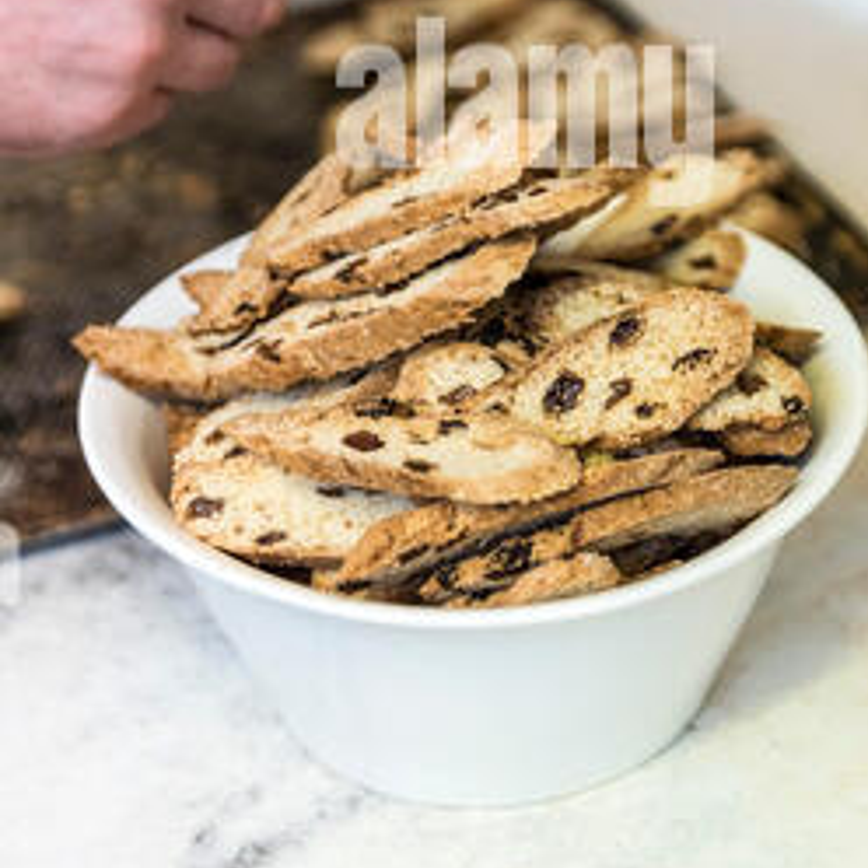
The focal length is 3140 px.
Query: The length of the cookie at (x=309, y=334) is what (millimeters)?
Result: Estimated 136 mm.
